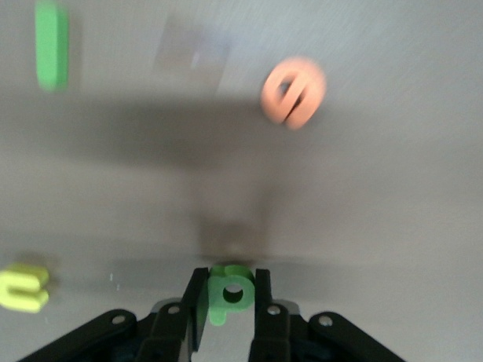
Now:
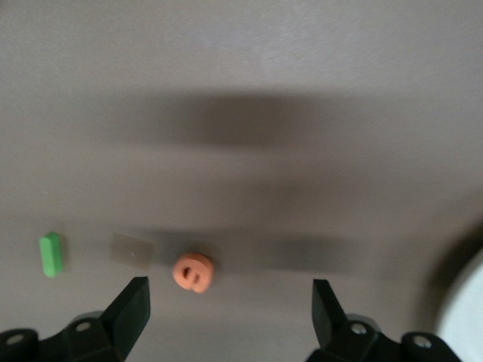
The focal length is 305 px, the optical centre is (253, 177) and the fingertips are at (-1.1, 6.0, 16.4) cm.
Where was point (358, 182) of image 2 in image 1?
out of view
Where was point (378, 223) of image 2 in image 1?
out of view
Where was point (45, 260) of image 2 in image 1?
[42, 53]
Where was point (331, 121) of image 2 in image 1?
out of view
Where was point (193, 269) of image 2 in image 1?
[300, 79]
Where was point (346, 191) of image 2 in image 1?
out of view
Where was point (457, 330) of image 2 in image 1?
out of view
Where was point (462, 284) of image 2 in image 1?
out of view
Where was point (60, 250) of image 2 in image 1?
[68, 37]
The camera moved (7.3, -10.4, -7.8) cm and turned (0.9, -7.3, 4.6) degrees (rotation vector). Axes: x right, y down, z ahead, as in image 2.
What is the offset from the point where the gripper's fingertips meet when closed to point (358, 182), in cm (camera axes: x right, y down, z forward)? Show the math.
Match in image 1: out of view, so can't triangulate
Depth ≈ 18.4 cm
Right of the camera = (x - centre x) * depth / focal length = (358 - 253) * 18.4 / 305 = 6.3 cm
Down from the camera = (y - centre y) * depth / focal length = (182 - 177) * 18.4 / 305 = 0.3 cm
Offset = (right, down, depth) - fingertips = (6.3, 0.3, 18.4) - (-1.1, 6.0, 16.4) = (7.4, -5.7, 2.0) cm
Would the fingertips close on that exact spot? no
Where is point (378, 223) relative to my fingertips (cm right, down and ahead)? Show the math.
Match in image 1: out of view, so can't triangulate
Depth ≈ 19.0 cm
Right of the camera = (x - centre x) * depth / focal length = (378 - 253) * 19.0 / 305 = 7.8 cm
Down from the camera = (y - centre y) * depth / focal length = (223 - 177) * 19.0 / 305 = 2.9 cm
Offset = (right, down, depth) - fingertips = (7.8, 2.9, 19.0) - (-1.1, 6.0, 16.4) = (8.9, -3.1, 2.6) cm
Would the fingertips close on that exact spot? no
